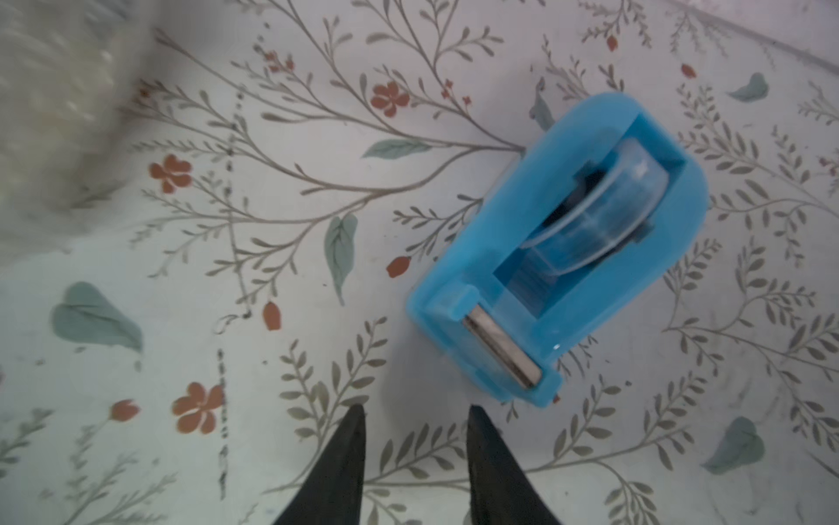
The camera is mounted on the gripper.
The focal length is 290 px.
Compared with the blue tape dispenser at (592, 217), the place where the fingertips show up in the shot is lower.
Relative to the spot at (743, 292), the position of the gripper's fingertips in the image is lower.
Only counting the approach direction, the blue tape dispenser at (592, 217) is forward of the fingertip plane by 11 mm.
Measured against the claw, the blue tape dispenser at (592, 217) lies right.
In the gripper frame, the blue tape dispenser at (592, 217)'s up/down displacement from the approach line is 62 mm up.
